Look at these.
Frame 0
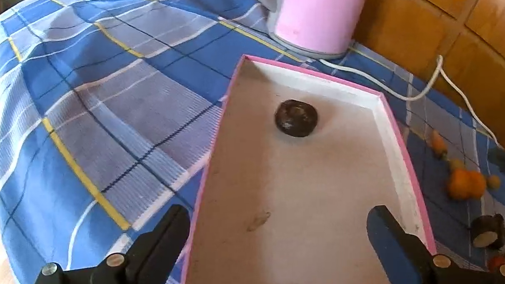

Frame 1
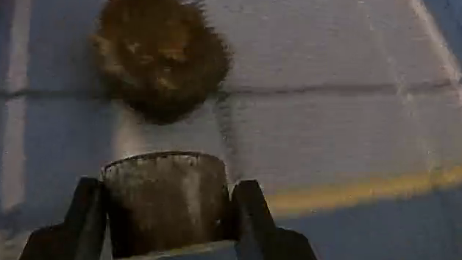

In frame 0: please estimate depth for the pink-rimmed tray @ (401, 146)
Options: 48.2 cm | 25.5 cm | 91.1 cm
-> 25.5 cm
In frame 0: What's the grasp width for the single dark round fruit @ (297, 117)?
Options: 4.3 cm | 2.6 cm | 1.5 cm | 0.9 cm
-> 4.3 cm
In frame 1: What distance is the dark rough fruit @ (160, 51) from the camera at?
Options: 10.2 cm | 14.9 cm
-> 14.9 cm
